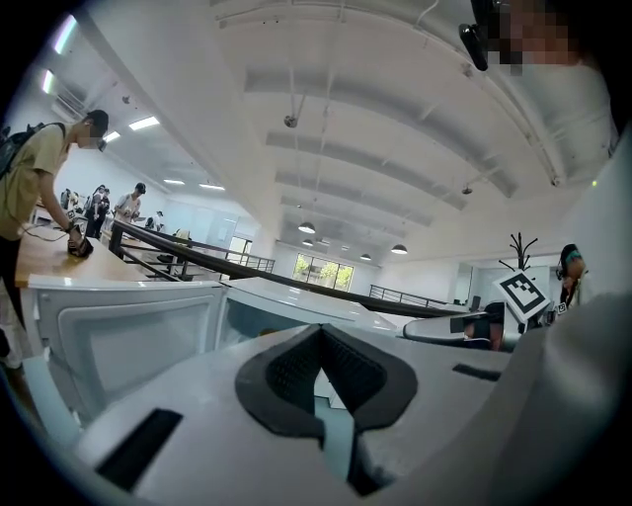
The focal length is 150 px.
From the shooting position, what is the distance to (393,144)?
8.178ft

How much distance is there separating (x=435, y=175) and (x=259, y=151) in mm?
4312

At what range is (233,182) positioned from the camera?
8.795 feet

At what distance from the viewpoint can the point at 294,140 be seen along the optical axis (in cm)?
296.4

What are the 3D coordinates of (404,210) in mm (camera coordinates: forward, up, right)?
(4483, 1410, 2869)

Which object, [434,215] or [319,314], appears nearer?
[319,314]

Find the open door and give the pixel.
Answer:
[129, 337]

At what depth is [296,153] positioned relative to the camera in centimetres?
328.9

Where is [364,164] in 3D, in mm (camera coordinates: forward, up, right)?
(3152, 2077, 1100)

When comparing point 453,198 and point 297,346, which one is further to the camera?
point 453,198

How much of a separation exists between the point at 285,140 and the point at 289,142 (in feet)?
0.355

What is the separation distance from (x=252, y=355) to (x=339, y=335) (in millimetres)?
54

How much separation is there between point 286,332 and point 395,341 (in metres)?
0.070

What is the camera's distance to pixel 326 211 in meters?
5.441

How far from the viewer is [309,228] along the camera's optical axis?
444.4cm

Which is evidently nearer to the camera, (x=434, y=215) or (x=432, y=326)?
(x=432, y=326)

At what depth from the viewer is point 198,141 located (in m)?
1.461

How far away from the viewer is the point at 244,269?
71.8 cm
